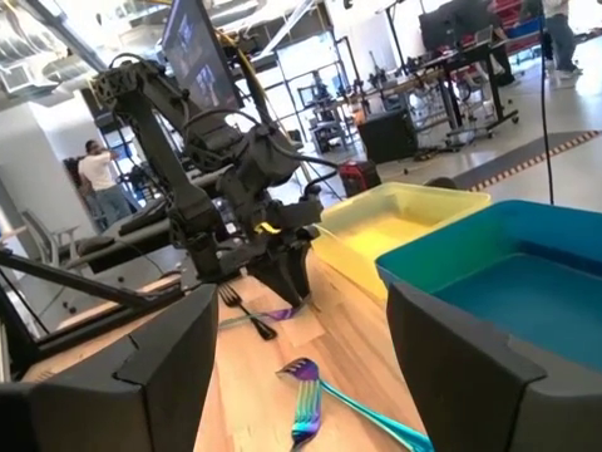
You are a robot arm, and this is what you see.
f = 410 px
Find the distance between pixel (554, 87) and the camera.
Roughly 512.7 centimeters from the viewpoint.
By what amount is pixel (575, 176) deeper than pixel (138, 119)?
204.3 centimeters behind.
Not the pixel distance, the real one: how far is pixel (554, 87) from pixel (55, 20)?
About 556.5 centimeters, straight-line.
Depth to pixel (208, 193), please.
73.4 centimeters from the camera.
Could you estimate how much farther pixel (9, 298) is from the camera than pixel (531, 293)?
Estimated 25.6 centimeters.
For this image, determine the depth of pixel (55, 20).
That's 360.6 centimeters.
